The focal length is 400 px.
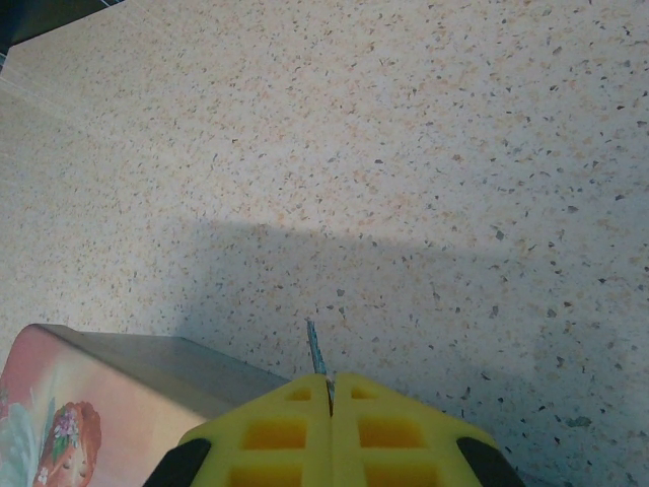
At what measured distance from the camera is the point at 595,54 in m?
0.164

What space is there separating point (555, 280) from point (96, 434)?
17.8 cm

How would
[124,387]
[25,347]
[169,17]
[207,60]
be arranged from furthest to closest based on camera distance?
[169,17], [207,60], [25,347], [124,387]

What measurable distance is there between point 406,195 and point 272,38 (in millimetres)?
161

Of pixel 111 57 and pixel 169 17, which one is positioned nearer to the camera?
pixel 169 17

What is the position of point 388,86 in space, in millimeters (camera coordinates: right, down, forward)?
(34, -87, 213)

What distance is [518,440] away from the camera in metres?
0.146

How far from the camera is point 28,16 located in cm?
48.3

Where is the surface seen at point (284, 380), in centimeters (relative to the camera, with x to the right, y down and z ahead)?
(-2.1, 6.6, 19.7)

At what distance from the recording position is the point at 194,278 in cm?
25.4

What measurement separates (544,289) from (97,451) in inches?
6.83

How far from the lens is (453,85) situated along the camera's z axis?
0.194 metres

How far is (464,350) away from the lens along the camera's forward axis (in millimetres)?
163

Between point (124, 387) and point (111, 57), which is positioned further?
point (111, 57)

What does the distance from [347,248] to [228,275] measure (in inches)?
3.17

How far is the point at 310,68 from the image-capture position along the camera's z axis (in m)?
0.245

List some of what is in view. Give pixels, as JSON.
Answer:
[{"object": "key", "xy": [316, 350]}]

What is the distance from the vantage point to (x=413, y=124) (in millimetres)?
200
